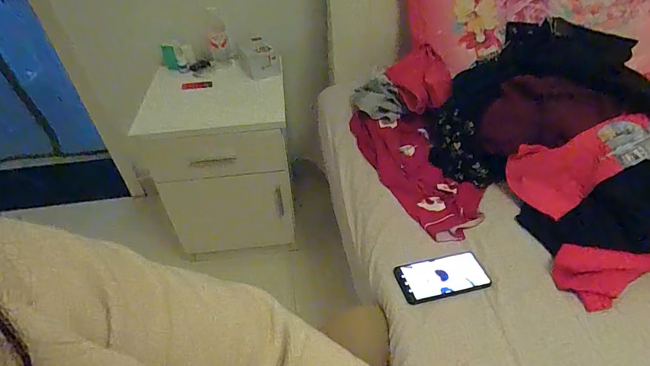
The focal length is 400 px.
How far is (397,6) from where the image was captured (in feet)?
3.541

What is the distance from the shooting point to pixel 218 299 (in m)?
0.317

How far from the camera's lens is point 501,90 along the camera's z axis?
0.856 metres

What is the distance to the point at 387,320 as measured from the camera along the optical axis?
0.672 metres

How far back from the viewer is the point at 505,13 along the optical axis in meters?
1.013

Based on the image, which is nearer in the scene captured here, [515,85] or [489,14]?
[515,85]

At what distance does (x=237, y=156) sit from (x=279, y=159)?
0.113 meters

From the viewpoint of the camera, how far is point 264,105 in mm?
1158

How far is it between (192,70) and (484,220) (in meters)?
0.897

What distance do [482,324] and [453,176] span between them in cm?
34.9

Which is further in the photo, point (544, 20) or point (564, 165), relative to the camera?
point (544, 20)

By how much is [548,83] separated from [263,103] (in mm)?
724

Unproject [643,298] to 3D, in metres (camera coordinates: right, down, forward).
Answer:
(0.539, 0.195, 0.671)

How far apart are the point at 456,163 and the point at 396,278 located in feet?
1.048

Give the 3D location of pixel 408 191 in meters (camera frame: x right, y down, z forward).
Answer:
(0.185, 0.018, 0.878)

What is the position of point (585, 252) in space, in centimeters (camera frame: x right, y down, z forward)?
(45.2, 12.0, 68.9)

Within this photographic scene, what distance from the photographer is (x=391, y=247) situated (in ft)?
2.563

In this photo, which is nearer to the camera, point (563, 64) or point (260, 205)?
point (563, 64)

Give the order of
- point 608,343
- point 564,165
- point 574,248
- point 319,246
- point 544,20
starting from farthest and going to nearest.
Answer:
point 319,246, point 544,20, point 564,165, point 574,248, point 608,343

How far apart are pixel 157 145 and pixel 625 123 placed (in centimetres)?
104.4

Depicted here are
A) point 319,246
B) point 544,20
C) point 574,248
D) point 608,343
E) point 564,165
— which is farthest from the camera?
point 319,246

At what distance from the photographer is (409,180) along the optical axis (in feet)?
2.930

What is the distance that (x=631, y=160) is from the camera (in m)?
0.768
